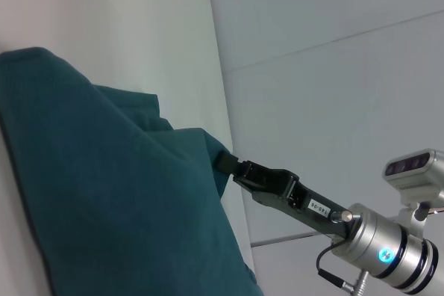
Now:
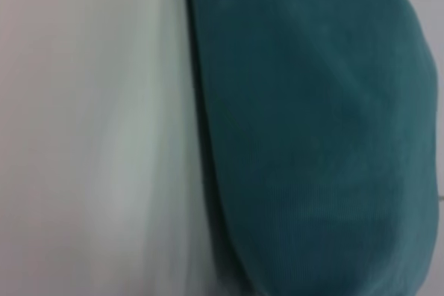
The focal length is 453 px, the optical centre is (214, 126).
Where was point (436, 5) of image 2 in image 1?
[270, 77]
